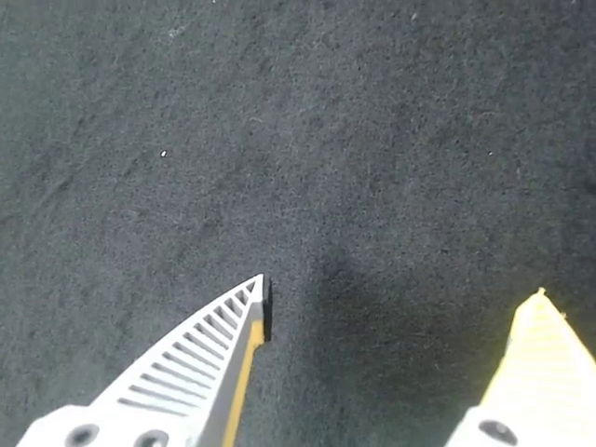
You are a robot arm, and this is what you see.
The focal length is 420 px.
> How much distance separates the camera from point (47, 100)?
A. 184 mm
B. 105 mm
A
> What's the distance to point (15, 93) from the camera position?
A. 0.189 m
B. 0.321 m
A
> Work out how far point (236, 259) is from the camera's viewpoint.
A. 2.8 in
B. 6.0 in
B
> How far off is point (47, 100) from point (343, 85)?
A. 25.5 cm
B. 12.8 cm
B
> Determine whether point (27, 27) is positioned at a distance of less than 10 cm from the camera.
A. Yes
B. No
B
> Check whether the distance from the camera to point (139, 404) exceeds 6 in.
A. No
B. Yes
A
